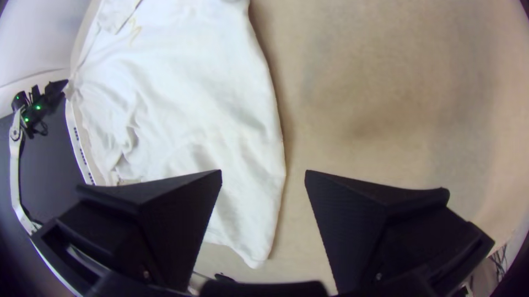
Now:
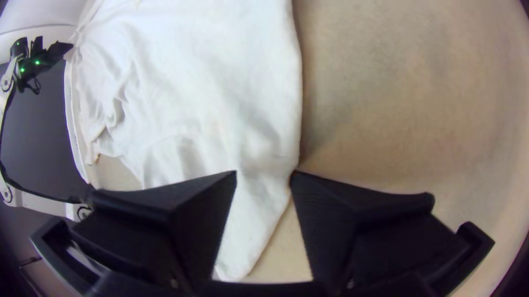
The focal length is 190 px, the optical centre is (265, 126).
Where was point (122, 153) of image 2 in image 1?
[141, 174]
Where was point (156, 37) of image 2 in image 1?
[154, 68]
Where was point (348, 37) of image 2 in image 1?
[299, 39]
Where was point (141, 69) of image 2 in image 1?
[146, 97]
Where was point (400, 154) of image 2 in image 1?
[364, 119]
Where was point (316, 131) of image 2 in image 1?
[291, 116]
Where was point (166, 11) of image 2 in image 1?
[157, 45]
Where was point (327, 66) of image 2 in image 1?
[288, 65]
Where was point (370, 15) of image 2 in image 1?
[313, 16]
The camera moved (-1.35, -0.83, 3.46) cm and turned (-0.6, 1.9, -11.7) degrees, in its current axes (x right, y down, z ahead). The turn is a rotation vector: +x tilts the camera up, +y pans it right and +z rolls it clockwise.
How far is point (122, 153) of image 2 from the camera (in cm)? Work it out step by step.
Match in image 1: (141, 174)
Lens distortion: too large to triangulate
Depth by eye ≈ 23.0 cm
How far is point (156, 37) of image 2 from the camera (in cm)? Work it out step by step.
Match in image 1: (154, 68)
Lens distortion: too large to triangulate
Depth by eye ≈ 15.1 cm
